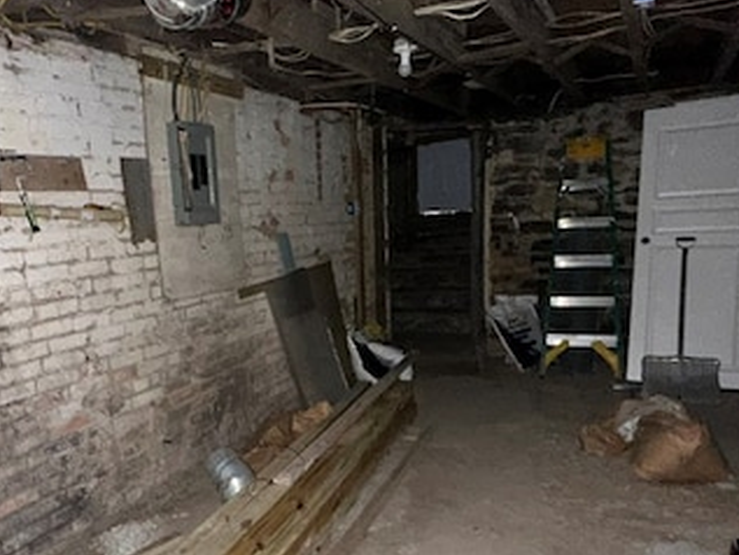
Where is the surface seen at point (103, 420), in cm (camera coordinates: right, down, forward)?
(-151, 82, 316)

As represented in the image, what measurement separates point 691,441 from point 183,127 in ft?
11.9

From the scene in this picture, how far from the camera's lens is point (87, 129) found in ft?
10.2

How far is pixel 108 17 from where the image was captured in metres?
3.00

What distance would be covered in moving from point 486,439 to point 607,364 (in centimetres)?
249

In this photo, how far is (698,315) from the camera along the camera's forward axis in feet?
19.1

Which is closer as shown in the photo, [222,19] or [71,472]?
[222,19]

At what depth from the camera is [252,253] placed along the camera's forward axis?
4.49 m

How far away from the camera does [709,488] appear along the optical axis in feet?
12.2

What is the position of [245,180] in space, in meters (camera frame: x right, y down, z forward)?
(-0.95, -0.70, 4.46)

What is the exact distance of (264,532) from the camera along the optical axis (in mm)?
2547

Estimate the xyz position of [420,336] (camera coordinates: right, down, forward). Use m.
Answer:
(0.61, 0.82, 7.97)

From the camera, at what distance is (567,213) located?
6.80 m

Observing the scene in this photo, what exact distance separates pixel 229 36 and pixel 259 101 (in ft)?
3.67

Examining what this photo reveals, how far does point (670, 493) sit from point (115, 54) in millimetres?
4065

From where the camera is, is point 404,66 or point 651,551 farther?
point 404,66

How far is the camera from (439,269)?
847 cm

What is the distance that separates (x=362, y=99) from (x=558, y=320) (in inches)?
118

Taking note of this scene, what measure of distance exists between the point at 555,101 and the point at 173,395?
492cm

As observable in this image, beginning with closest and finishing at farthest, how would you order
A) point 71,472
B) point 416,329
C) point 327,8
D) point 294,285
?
point 71,472
point 327,8
point 294,285
point 416,329

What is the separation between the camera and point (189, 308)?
3.86 meters

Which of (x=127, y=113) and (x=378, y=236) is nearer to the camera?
(x=127, y=113)

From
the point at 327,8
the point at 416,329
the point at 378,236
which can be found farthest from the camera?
the point at 416,329
